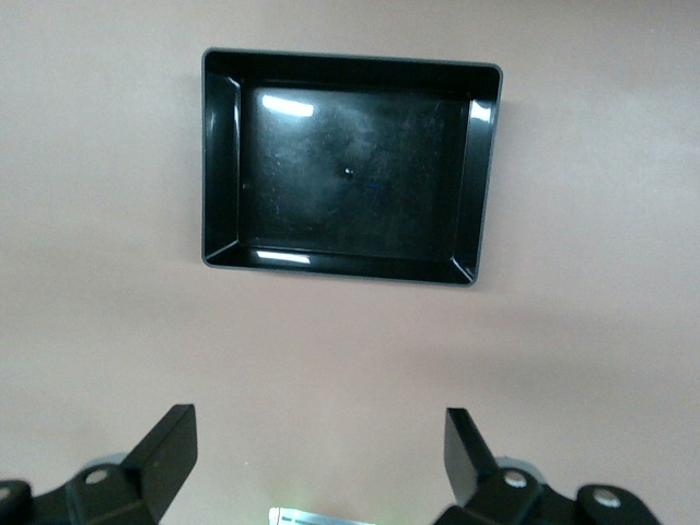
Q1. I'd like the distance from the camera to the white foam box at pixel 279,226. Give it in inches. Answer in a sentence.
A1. I don't see any white foam box in this image.

